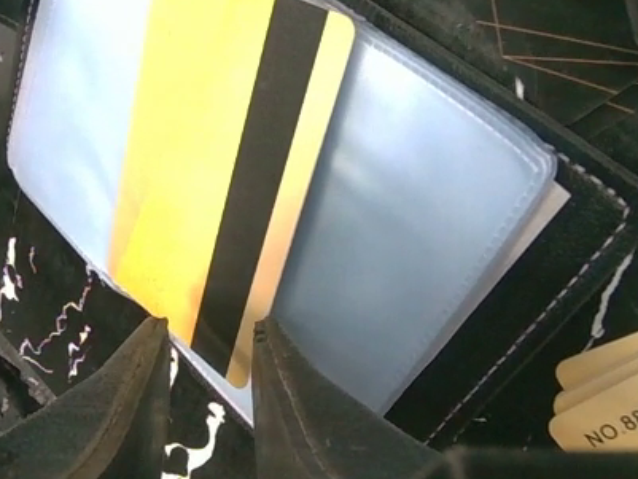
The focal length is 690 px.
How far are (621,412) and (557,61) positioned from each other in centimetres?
6.1

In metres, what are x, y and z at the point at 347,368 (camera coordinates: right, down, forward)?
(0.005, 0.027, 0.145)

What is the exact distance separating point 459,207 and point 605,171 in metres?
0.023

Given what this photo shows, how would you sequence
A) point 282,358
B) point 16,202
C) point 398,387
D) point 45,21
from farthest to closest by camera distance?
point 16,202, point 45,21, point 398,387, point 282,358

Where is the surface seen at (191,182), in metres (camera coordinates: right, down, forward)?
(-0.029, -0.013, 0.152)

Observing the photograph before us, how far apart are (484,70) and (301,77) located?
0.106 feet

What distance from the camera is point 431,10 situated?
12.9 cm

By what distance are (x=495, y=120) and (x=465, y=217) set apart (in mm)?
17

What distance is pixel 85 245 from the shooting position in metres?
0.181

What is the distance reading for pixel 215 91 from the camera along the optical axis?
142mm

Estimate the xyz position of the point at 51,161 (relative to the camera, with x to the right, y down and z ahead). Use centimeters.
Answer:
(-7.3, -2.1, 18.1)

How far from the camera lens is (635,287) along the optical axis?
123 millimetres

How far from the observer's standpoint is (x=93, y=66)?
0.532ft

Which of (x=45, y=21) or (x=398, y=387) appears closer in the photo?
(x=398, y=387)

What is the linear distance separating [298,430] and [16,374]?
0.227 metres

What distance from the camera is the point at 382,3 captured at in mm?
134

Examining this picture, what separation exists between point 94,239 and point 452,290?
96 mm

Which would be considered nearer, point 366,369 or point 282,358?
point 282,358

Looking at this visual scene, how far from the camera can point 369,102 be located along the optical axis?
12.6 centimetres

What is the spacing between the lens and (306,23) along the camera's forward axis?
0.417 feet

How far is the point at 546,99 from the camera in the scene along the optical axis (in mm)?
122

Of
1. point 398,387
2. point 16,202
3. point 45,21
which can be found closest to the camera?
point 398,387

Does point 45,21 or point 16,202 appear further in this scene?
point 16,202
